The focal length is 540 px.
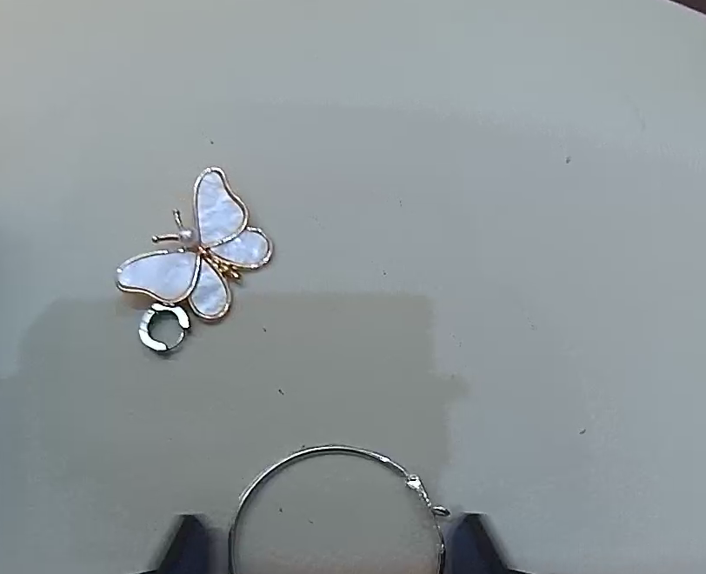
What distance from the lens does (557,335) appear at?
13.3cm

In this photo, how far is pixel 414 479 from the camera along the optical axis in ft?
0.387

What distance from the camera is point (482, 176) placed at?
152 mm

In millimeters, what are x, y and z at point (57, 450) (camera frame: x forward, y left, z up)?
(117, 75, -39)

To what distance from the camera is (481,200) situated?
0.486 ft

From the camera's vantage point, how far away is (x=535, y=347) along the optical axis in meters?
0.132

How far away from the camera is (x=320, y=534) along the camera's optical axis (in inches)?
4.41

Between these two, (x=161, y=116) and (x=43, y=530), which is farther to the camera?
(x=161, y=116)

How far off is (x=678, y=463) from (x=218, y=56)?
0.618 feet

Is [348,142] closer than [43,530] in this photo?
No

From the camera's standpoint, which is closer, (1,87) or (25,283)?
(25,283)

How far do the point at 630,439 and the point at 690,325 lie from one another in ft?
0.137

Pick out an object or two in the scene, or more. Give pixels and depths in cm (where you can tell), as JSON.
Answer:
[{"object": "table", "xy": [580, 186], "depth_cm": 15.2}, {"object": "butterfly brooch", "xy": [197, 251], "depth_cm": 13.9}, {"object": "hoop earring", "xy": [338, 549]}]

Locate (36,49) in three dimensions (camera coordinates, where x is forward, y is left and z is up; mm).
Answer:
(174, 122, 103)

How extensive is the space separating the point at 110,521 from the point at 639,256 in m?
0.161

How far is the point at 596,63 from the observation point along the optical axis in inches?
6.91

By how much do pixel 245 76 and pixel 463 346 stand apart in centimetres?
11.0

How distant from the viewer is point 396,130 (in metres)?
0.157
